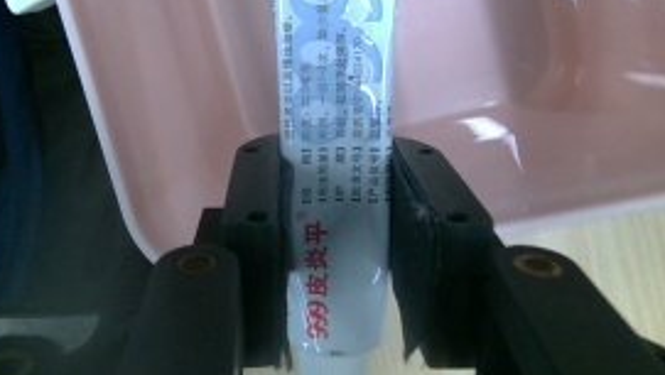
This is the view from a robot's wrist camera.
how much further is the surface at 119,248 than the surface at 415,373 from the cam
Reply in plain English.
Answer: The range offset of the surface at 119,248 beyond the surface at 415,373 is 4.6 centimetres.
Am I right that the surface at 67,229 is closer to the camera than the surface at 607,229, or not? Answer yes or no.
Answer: no
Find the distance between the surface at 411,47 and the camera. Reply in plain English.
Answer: The surface at 411,47 lies at roughly 24.4 centimetres from the camera.
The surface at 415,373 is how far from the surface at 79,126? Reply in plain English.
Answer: Between the surface at 79,126 and the surface at 415,373, the distance is 24.1 centimetres.
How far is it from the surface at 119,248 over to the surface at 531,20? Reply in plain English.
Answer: The real-world distance between the surface at 119,248 and the surface at 531,20 is approximately 27.4 centimetres.
